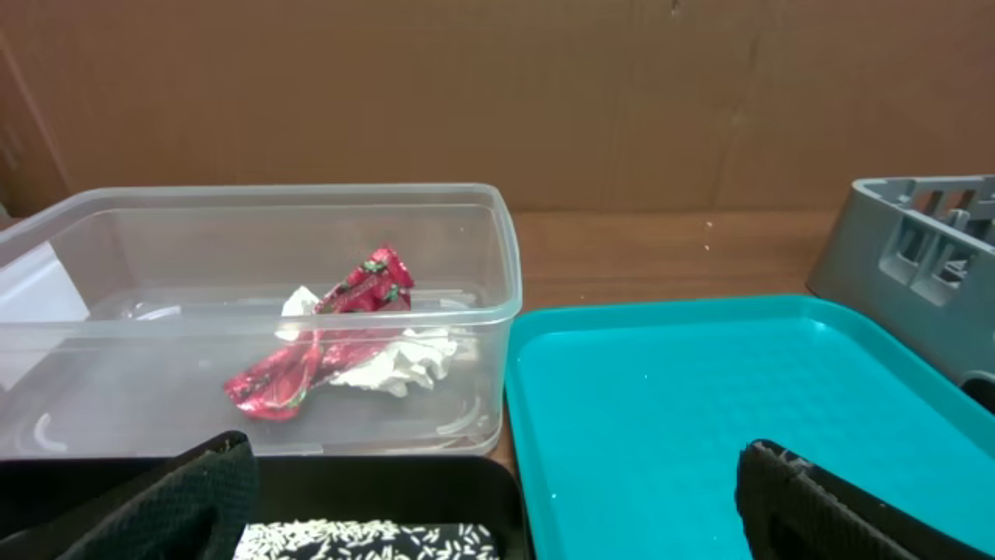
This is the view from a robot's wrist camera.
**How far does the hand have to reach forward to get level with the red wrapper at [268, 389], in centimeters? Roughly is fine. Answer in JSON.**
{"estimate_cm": 15}

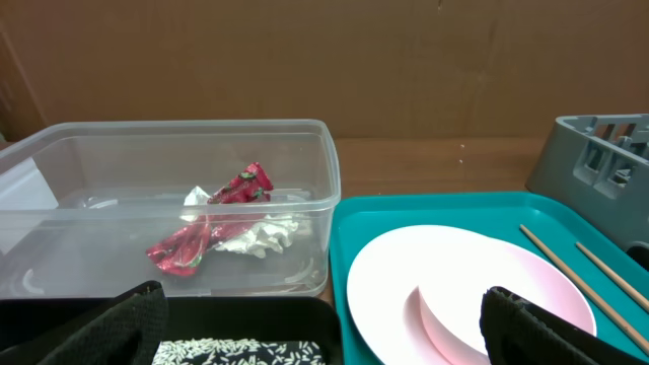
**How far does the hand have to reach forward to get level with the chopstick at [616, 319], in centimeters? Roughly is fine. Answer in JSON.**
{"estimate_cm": 13}

